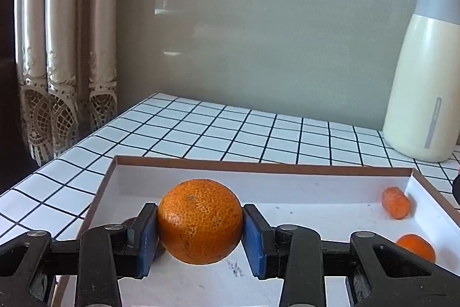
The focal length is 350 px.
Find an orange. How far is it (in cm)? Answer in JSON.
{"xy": [199, 215], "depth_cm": 13.1}
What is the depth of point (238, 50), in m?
0.636
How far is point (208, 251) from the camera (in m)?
0.128
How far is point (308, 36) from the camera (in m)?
0.587
